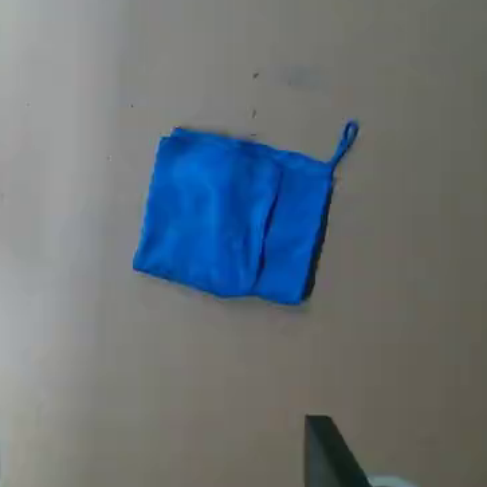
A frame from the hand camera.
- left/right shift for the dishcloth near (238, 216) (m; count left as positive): -0.060
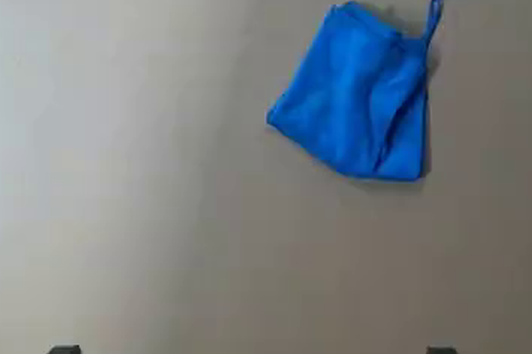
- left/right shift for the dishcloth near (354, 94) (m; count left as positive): -0.070
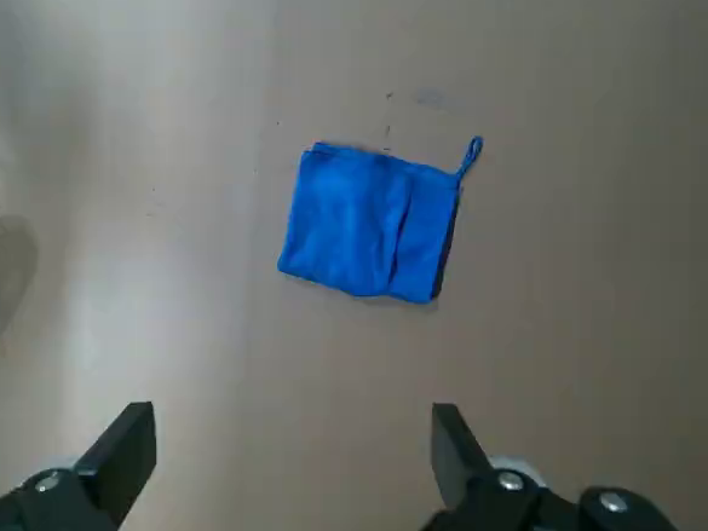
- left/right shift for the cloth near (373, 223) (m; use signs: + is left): -0.061
